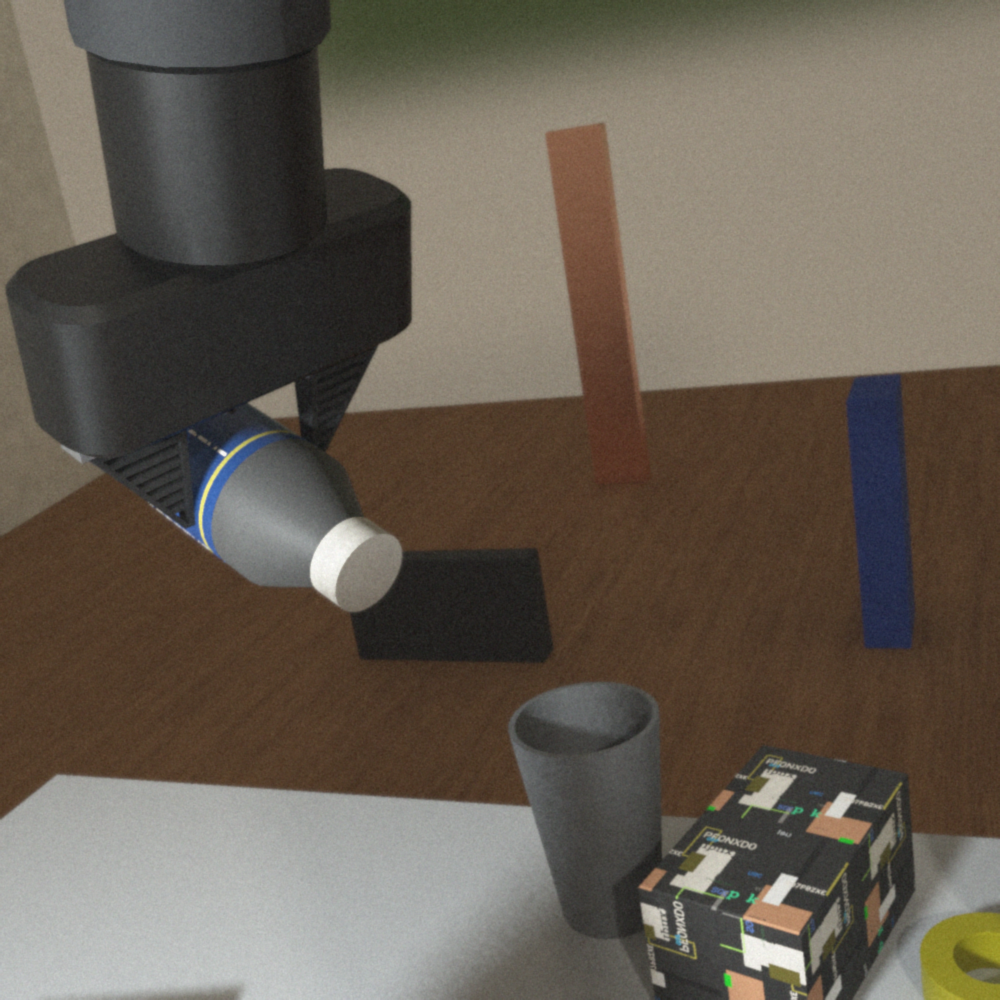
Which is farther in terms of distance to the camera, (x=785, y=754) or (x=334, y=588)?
(x=785, y=754)

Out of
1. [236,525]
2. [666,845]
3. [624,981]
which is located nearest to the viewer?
[236,525]

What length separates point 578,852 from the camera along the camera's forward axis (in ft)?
1.83

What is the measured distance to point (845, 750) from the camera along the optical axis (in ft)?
7.04

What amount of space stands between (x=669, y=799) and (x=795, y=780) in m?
1.59

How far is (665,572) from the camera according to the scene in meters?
3.08

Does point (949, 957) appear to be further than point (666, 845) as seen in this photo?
No

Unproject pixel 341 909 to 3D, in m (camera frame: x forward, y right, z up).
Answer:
(0.633, -0.085, -0.219)

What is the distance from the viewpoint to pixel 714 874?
1.654ft

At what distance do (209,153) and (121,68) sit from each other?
31 millimetres

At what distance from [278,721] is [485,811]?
201.2 centimetres

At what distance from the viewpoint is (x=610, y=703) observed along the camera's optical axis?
59.7 centimetres

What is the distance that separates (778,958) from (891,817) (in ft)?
0.33

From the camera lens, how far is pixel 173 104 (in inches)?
12.59

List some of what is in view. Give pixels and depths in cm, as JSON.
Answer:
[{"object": "bottle", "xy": [285, 511], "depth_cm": 40.0}, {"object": "cup", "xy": [594, 798], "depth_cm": 54.2}]

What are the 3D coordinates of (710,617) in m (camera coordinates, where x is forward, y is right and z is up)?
(2.778, 0.494, -0.276)

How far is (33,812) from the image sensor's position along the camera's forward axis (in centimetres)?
78.8

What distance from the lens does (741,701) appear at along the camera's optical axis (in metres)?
2.38
